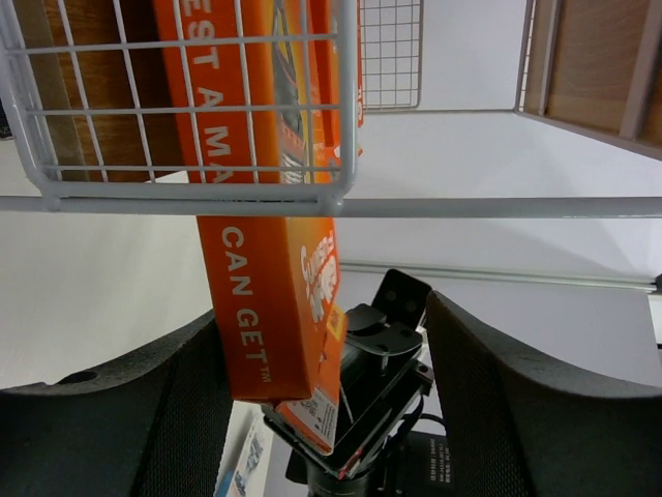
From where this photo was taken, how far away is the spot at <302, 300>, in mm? 107 mm
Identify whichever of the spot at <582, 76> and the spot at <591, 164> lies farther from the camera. the spot at <591, 164>
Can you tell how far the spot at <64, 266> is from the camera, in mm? 383 mm
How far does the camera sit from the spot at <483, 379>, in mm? 89 mm
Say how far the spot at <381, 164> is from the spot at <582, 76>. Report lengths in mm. 549 mm
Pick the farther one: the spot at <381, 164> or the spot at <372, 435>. the spot at <381, 164>
